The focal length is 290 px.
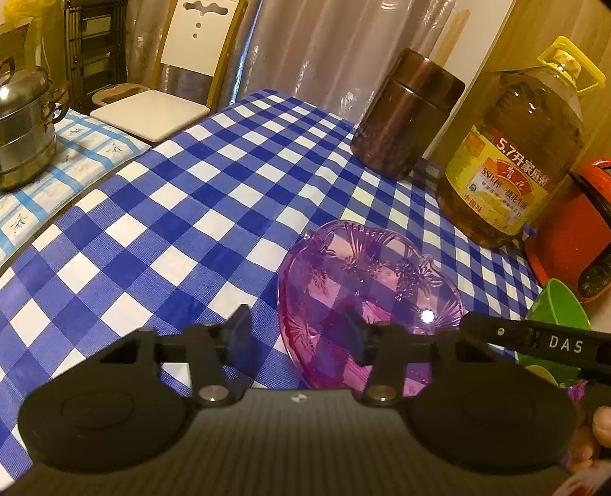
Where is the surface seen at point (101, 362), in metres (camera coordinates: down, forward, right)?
(0.034, 0.063, -0.059)

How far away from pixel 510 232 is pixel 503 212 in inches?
1.89

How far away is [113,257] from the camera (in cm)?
18.6

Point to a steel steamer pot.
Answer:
(20, 125)

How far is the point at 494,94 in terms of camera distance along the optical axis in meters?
0.308

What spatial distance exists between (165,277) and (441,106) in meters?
0.415

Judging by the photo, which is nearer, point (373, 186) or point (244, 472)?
point (244, 472)

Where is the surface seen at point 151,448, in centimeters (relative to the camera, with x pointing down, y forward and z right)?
(3.9, 3.9, -2.9)

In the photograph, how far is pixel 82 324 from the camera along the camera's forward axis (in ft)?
0.475

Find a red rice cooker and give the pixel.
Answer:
(574, 236)

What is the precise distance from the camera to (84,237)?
0.183 m

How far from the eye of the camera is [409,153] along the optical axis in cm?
41.1

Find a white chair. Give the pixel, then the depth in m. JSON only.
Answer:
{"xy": [194, 45], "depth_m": 0.960}

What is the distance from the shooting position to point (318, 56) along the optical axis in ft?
3.809

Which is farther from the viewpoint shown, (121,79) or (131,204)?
(121,79)

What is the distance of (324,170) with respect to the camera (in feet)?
1.223

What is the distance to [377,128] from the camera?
0.397 m

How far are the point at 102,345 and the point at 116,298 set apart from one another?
37 millimetres

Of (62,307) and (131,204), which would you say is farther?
(131,204)

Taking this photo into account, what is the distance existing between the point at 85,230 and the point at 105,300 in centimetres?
7.1

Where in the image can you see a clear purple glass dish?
[366,290]

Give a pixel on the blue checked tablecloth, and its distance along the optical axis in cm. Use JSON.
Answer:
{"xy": [190, 213], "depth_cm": 24.4}
